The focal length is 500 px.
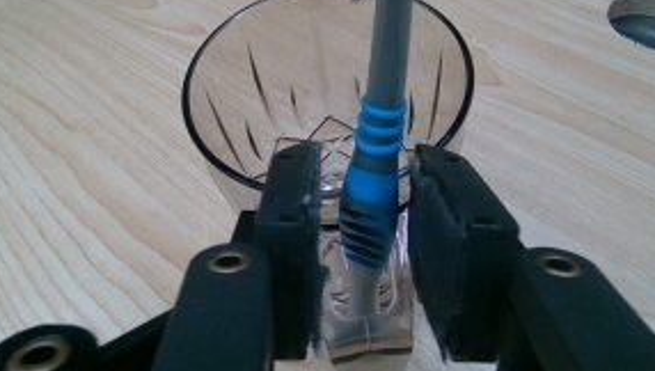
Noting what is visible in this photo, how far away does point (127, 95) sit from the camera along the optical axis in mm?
279

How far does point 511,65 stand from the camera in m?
0.260

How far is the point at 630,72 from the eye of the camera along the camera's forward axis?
0.249 metres

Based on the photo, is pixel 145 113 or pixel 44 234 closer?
pixel 44 234

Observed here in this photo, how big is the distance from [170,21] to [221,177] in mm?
227

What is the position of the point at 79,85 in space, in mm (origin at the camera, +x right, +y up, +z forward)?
(-145, 58, 288)

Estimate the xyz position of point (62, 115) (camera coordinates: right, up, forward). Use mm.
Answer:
(-148, 39, 276)

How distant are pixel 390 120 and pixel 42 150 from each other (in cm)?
25.1

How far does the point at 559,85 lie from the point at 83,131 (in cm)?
25.1

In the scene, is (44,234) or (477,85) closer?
(44,234)

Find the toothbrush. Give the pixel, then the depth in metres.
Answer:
[379,170], 0.077 metres

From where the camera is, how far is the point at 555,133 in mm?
234

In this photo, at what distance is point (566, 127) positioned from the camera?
9.28 inches

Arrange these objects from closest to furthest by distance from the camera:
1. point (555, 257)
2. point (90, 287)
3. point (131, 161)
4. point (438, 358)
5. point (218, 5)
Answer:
1. point (555, 257)
2. point (438, 358)
3. point (90, 287)
4. point (131, 161)
5. point (218, 5)

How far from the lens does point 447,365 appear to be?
0.184 m

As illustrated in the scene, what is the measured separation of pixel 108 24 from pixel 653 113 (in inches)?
12.42

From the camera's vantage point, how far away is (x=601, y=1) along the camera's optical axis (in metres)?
0.280

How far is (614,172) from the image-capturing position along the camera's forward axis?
0.219 meters
